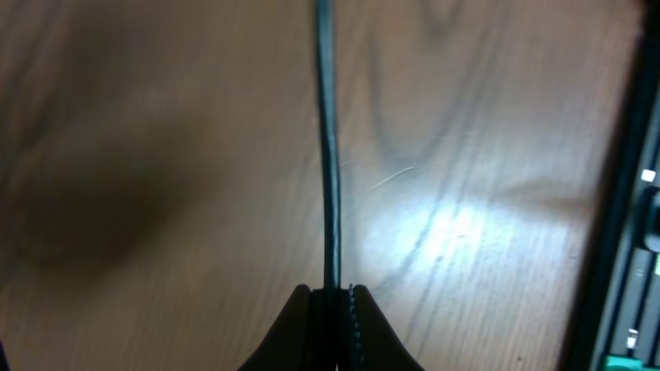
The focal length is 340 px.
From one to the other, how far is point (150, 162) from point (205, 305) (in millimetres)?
99

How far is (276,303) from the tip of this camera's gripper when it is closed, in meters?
0.141

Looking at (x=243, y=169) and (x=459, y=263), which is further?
(x=459, y=263)

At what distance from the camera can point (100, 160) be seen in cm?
20.4

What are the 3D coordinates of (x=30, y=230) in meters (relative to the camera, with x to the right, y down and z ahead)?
(-0.183, 0.027, 0.201)

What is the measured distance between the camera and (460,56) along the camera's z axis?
233 mm

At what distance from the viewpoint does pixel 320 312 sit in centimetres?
8.2

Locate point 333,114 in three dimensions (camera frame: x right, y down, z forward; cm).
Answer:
(0.1, -4.7, 22.3)

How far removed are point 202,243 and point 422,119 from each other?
169 millimetres

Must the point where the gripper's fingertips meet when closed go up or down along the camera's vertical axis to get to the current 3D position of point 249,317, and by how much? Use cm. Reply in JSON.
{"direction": "down", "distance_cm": 5.4}

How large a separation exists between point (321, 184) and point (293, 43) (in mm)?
94

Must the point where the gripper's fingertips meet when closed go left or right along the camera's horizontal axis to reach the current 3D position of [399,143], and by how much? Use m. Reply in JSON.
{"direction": "right", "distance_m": 0.047}

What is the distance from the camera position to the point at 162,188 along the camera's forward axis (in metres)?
0.210

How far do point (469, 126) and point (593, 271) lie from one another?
15.1 cm

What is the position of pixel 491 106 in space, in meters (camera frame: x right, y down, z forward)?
(0.114, -0.057, 0.238)

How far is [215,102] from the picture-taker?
0.212 meters

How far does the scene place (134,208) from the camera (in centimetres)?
20.9

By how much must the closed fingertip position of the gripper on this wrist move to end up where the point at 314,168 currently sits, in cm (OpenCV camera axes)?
(-1.1, -4.5, 12.8)

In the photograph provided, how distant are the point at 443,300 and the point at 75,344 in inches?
9.62

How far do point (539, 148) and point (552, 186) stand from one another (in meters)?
0.030

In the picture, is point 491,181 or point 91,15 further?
point 491,181

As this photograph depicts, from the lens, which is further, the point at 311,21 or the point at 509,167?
the point at 509,167

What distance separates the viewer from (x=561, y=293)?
0.834 ft

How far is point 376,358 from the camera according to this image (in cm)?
5.8

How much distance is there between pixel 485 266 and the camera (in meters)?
0.244
